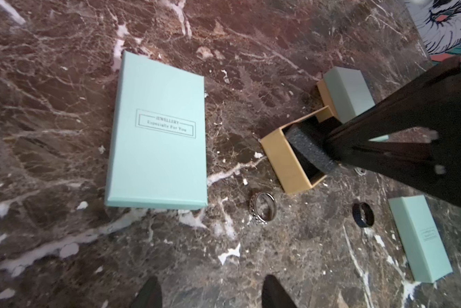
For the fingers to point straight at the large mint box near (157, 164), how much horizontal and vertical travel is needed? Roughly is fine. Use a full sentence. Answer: Getting the TCP in line with the large mint box near (157, 164) takes 3 centimeters to the left and 3 centimeters up.
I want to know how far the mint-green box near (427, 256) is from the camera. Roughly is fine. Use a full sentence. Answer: Looking through the camera, the mint-green box near (427, 256) is about 24 centimeters away.
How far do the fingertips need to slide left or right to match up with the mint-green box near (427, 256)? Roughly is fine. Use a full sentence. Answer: Lining my fingers up with the mint-green box near (427, 256) takes a sideways move of 22 centimeters to the right.
